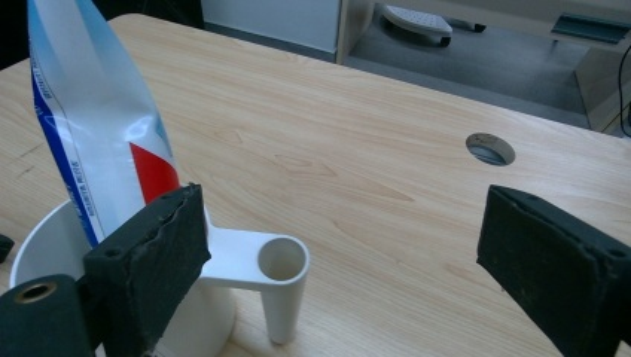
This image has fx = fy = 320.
Of the toothpaste tube at (x=90, y=118) and the spot at pixel (x=563, y=109), the one in front from the camera's view is the toothpaste tube at (x=90, y=118).
Seen from the camera, of the spot at pixel (x=582, y=145) and the spot at pixel (x=55, y=182) the further one is the spot at pixel (x=582, y=145).
The distance from the camera to the spot at pixel (x=557, y=107) exceeds that to the spot at pixel (x=384, y=164) by 1.158 meters.
